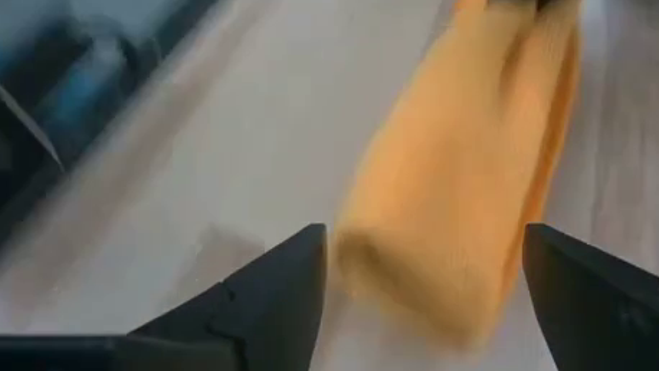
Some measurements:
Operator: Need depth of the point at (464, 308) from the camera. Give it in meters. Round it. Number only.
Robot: 0.13
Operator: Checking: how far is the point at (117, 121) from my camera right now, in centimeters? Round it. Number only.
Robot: 19
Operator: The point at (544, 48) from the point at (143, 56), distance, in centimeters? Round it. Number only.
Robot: 17
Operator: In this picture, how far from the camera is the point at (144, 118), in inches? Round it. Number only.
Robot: 8
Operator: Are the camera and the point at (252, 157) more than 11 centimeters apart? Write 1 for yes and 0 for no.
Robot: 1
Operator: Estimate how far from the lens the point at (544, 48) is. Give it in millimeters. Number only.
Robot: 191
